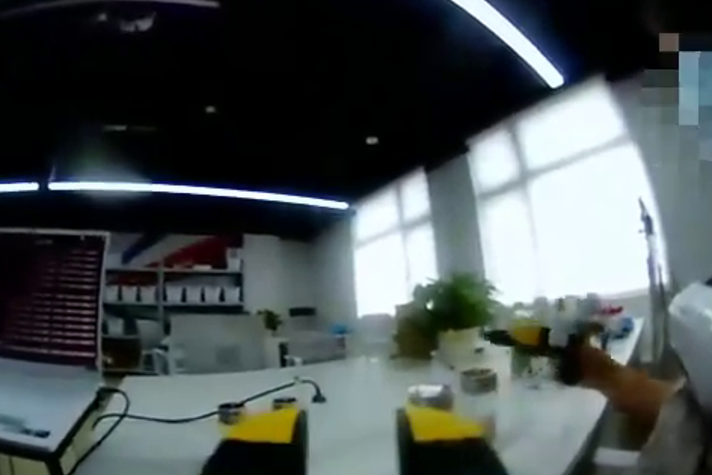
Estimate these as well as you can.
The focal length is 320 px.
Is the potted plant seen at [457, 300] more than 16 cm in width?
yes
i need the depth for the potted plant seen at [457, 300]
114.2 cm
